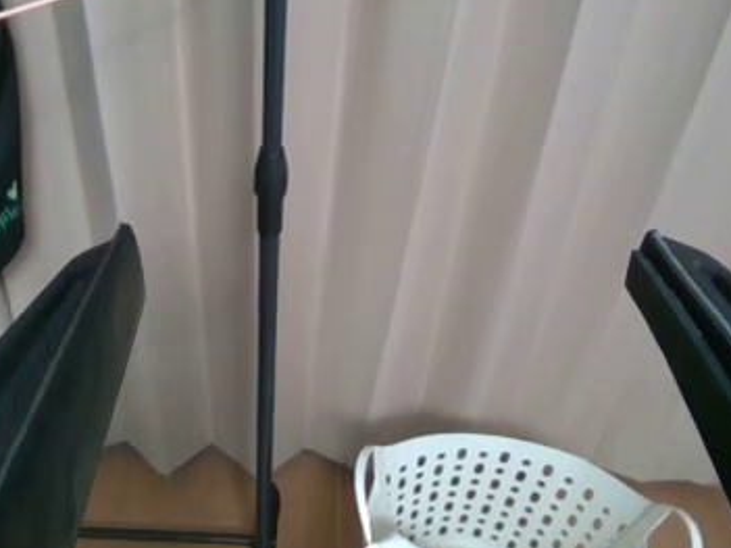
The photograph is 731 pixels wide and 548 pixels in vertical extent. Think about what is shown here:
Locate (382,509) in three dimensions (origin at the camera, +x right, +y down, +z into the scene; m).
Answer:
(0.023, 0.346, 0.986)

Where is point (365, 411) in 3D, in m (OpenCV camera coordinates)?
(-0.002, 0.252, 1.233)

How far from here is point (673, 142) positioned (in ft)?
3.07

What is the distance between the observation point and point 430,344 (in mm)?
1183

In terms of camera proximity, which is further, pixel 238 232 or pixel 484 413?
pixel 484 413

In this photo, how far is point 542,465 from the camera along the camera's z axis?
1081 mm

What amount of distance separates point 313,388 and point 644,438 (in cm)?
66.0

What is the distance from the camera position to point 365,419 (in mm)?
1246

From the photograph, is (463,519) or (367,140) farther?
(463,519)

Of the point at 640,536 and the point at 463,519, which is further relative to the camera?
the point at 463,519

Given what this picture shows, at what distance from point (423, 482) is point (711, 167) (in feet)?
2.09

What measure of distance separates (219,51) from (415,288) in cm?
46.1

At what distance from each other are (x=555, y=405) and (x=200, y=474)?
2.276 feet

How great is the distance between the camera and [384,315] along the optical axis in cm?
109.9

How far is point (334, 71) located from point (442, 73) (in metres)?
0.15

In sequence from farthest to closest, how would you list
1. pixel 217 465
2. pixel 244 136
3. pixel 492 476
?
pixel 217 465
pixel 492 476
pixel 244 136

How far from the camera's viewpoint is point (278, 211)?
0.69 metres

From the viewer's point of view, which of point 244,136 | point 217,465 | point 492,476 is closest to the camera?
point 244,136

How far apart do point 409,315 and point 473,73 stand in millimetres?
405

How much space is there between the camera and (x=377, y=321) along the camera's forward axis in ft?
3.64

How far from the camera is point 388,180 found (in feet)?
3.17

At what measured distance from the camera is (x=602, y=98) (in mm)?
893

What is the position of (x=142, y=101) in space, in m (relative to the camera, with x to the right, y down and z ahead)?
(-0.290, -0.224, 0.866)
